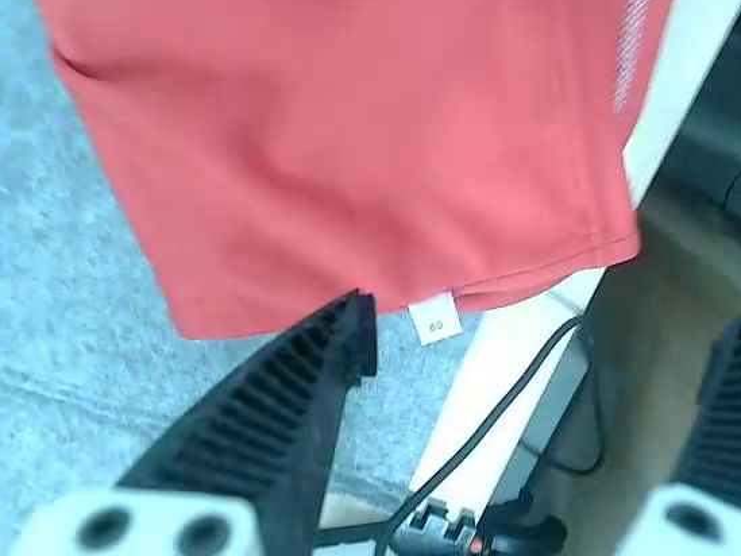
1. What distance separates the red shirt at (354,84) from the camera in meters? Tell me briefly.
Around 0.210 meters.
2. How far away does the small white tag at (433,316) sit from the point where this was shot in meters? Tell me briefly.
0.236 meters or so.
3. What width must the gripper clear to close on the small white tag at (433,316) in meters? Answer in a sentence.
I'd estimate 0.018 meters.
